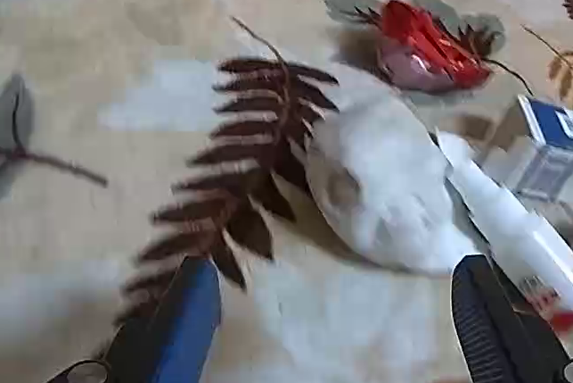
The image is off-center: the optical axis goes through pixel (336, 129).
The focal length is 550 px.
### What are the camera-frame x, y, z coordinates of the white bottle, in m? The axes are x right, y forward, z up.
[0.088, 0.221, -0.058]

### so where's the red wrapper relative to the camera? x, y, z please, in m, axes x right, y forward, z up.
[0.046, 0.297, 0.038]

